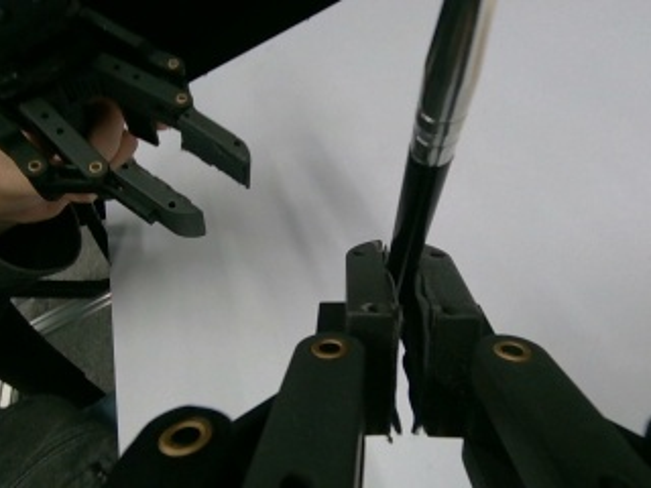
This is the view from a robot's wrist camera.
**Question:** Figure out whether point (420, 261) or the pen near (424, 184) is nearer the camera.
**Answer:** pen near (424, 184)

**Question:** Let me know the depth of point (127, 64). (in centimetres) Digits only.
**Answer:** 22.4

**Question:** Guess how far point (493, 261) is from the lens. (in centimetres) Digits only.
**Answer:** 23.8

